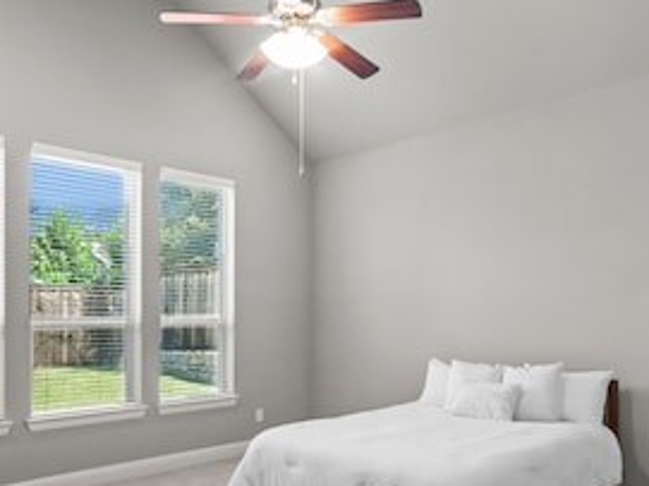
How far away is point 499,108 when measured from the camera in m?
5.08

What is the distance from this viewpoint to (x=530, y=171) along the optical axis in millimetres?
4892

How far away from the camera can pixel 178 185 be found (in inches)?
219

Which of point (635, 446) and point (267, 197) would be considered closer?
point (635, 446)

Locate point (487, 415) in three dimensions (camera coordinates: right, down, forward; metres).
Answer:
(1.02, 1.09, 4.19)

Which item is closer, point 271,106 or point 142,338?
point 142,338

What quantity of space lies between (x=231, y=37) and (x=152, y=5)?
0.64 m

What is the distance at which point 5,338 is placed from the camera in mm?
4460

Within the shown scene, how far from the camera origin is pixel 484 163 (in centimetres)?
517

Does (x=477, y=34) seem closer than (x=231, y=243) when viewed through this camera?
Yes

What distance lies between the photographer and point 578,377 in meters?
4.21

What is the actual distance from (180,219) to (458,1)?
8.64 ft

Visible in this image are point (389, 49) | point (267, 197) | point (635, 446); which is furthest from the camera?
point (267, 197)

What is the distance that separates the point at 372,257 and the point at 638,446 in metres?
2.60

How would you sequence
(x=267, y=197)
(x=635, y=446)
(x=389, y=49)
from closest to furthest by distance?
1. (x=635, y=446)
2. (x=389, y=49)
3. (x=267, y=197)

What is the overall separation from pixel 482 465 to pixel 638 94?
105 inches

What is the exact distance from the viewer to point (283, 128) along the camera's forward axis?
6275 millimetres

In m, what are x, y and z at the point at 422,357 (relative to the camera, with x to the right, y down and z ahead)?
(0.79, 0.94, 5.45)

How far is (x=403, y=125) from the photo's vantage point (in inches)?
220

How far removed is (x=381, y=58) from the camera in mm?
5115

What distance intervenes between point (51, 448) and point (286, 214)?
2.83m

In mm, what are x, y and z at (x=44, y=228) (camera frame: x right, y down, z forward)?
(-1943, -84, 4754)

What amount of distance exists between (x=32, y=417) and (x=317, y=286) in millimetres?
2781
